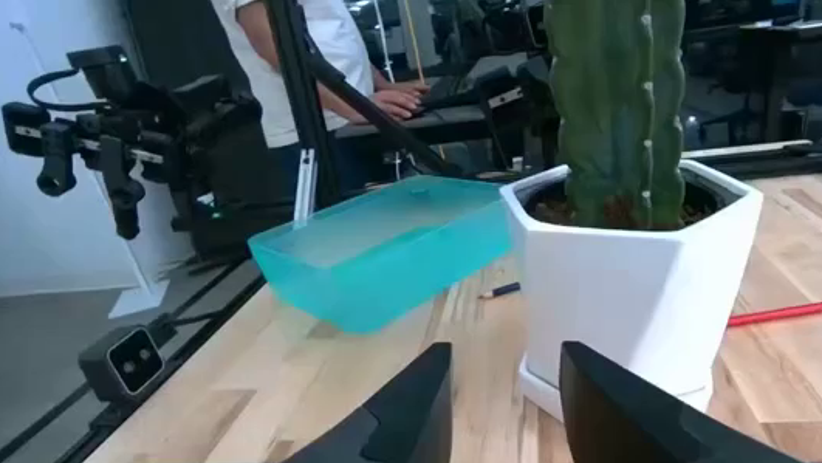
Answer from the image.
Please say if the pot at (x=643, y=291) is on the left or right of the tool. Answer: right
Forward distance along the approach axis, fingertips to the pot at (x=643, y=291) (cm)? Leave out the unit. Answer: 13
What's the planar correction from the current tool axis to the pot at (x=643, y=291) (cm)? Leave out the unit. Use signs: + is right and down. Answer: 8, 4
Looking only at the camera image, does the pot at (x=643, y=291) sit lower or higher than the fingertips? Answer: higher
